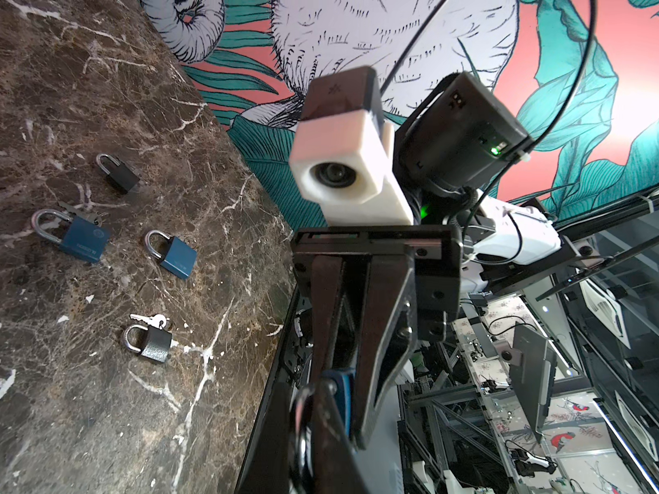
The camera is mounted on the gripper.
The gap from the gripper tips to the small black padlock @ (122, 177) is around 363 millimetres.
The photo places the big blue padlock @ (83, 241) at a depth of 281 millimetres.
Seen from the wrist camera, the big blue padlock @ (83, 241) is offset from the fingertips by 215 millimetres left.
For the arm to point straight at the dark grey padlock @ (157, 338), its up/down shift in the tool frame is 142 millimetres down.
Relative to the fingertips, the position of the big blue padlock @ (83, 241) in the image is higher.
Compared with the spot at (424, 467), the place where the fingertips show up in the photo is higher.
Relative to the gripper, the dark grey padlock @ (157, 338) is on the left.
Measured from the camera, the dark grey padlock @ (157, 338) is 305 millimetres away.
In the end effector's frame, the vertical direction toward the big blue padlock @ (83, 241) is down.
